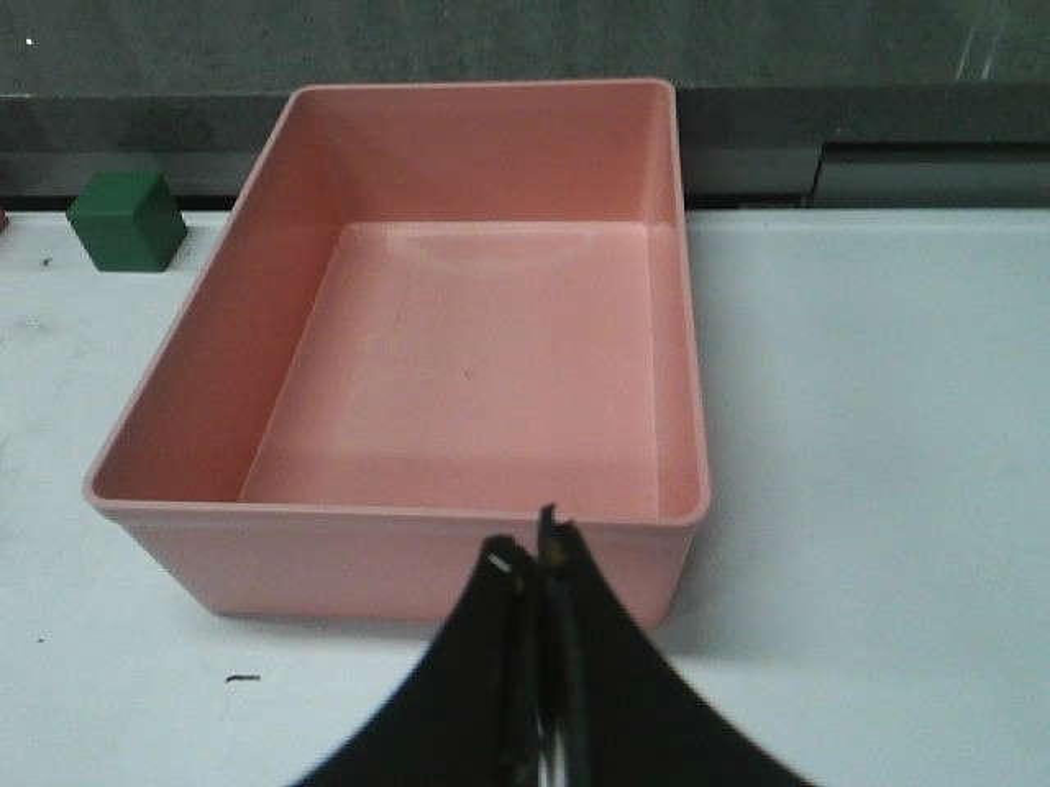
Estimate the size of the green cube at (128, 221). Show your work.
Actual size ≈ 7.7 cm
Opposite edges: (100, 172), (157, 271)
Size in pixels = √((157 − 100)² + (271 − 172)²) = 114 px
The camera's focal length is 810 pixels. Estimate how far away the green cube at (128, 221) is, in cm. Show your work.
Distance from the camera = focal length × actual size ÷ size in pixels = 810 × 7.7 ÷ 114 = 54.7 cm
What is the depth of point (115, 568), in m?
0.408
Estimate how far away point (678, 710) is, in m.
0.071
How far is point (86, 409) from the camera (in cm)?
48.2
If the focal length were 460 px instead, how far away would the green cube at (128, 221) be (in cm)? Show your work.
Distance from the camera = focal length × actual size ÷ size in pixels = 460 × 7.7 ÷ 114 = 31.1 cm
